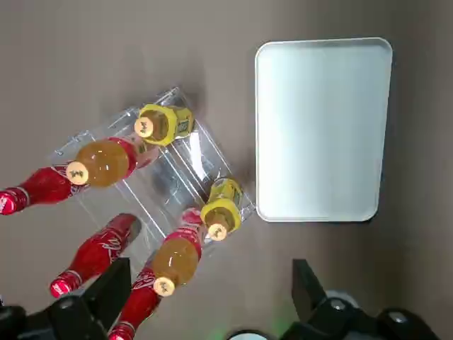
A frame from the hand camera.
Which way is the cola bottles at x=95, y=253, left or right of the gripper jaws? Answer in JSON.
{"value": "left"}
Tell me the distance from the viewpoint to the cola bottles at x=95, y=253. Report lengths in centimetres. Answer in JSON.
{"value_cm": 37.5}
